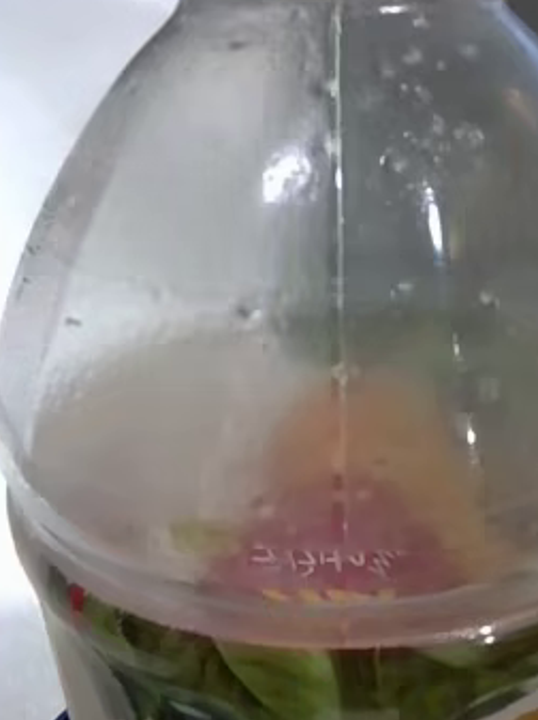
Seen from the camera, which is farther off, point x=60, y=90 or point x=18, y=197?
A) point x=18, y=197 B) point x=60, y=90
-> B) point x=60, y=90
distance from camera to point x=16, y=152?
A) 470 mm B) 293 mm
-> A) 470 mm
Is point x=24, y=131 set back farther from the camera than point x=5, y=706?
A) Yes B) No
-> A) Yes
